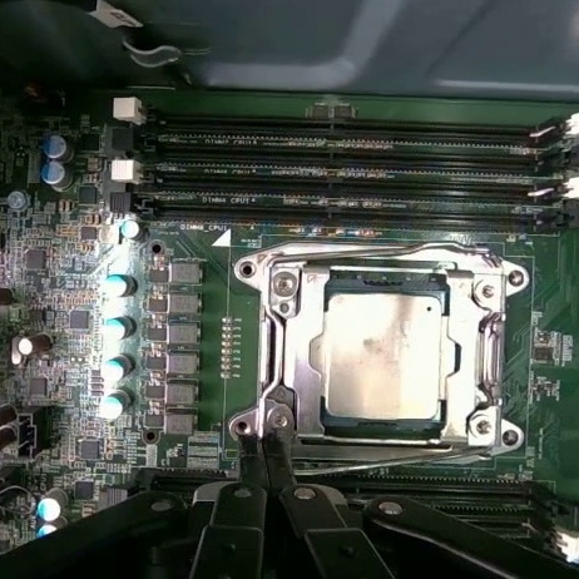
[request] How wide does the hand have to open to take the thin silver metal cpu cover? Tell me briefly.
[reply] Probably around 4.1 cm.
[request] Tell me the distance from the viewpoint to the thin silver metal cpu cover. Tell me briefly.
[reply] 16.6 cm from the camera.
